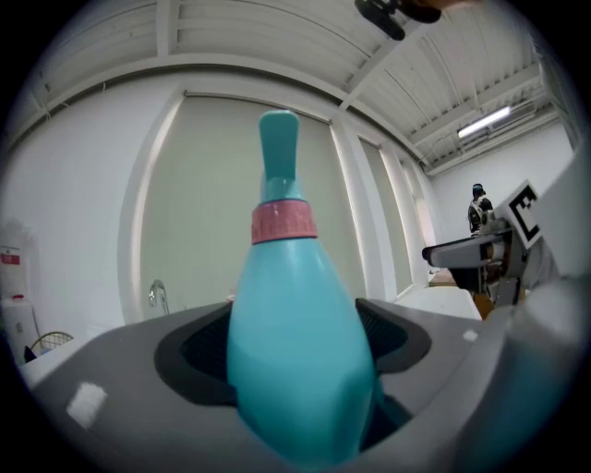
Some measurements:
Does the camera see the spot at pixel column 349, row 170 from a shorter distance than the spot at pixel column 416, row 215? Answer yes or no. yes
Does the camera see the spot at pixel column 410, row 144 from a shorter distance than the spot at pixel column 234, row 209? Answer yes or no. no
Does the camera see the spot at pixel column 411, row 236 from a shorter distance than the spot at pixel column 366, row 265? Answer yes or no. no
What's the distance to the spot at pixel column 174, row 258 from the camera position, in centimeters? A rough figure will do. 55
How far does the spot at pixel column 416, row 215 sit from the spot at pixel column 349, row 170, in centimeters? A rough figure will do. 114
